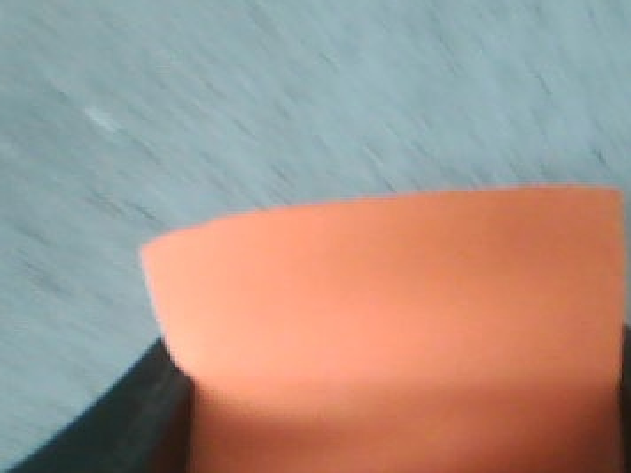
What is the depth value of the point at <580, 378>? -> 9.6 cm
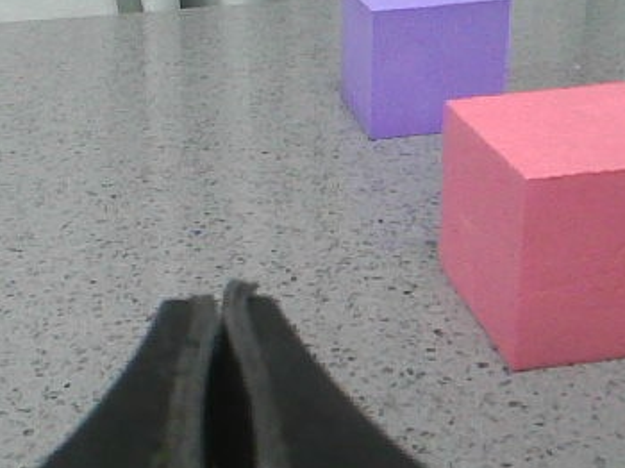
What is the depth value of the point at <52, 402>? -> 24.1 cm
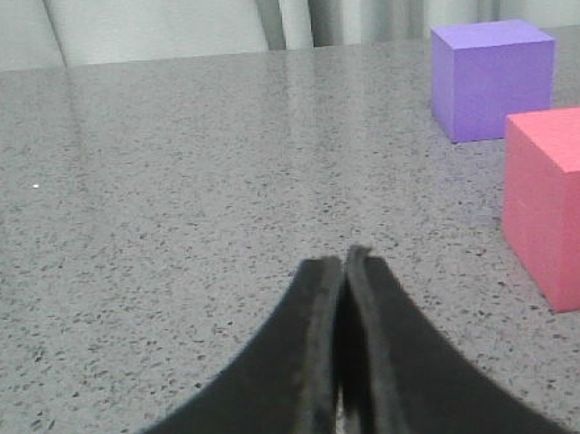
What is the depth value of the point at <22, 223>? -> 35.1 cm
